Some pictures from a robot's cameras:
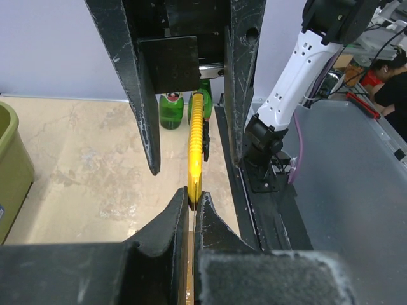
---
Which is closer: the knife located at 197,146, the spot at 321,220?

The knife located at 197,146.

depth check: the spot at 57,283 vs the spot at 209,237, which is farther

The spot at 209,237.

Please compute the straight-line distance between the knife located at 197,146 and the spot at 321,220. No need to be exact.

Approximately 53 centimeters.

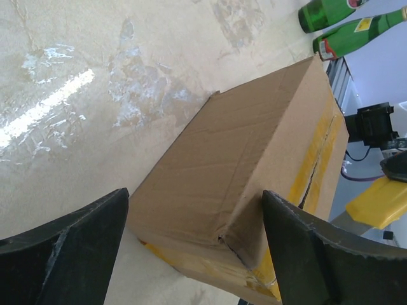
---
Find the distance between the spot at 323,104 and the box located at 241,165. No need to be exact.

Approximately 12 centimeters.

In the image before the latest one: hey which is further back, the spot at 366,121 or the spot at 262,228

The spot at 366,121.

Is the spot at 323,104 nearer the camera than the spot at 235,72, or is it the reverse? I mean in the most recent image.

The spot at 323,104.

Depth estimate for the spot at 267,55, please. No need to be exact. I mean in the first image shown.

Approximately 77 centimeters.

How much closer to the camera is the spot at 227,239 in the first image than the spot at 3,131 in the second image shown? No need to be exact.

10 centimeters.

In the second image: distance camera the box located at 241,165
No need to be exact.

Approximately 17 centimeters.

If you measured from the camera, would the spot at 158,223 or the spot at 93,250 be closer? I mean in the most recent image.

The spot at 93,250.

